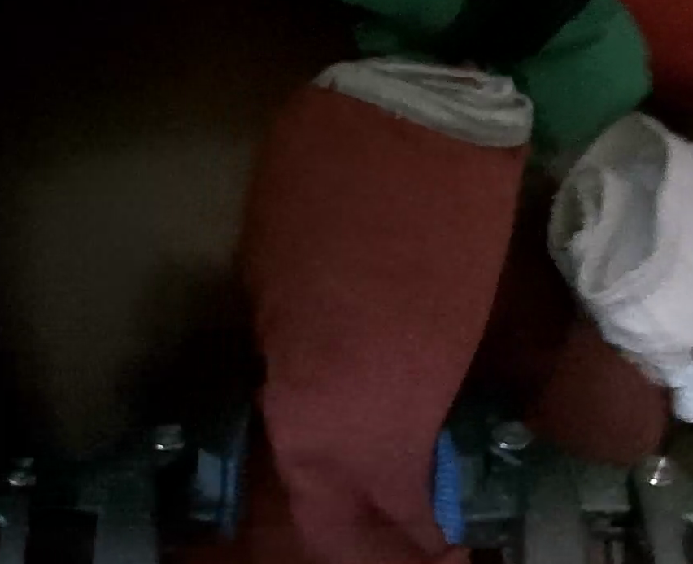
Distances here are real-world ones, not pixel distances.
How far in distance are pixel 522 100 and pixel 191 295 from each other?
0.086m

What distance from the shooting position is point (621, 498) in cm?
7.2

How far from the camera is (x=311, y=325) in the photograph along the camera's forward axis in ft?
0.302

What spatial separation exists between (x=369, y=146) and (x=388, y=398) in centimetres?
4.7

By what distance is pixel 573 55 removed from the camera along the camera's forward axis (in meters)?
0.104

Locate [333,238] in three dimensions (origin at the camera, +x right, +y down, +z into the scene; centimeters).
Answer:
(-0.2, -0.8, 9.1)

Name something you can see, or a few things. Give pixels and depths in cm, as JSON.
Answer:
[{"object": "dark red roll", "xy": [381, 353], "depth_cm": 9.1}]

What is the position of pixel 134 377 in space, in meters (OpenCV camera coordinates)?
(-0.049, 0.023, 0.108)

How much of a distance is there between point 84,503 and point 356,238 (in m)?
0.068

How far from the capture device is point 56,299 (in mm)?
106

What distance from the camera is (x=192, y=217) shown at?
0.372 feet

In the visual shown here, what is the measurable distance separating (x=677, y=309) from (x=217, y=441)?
0.110 metres

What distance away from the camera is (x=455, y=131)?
0.298 feet

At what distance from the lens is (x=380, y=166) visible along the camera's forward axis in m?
0.091

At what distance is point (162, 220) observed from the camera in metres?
0.112
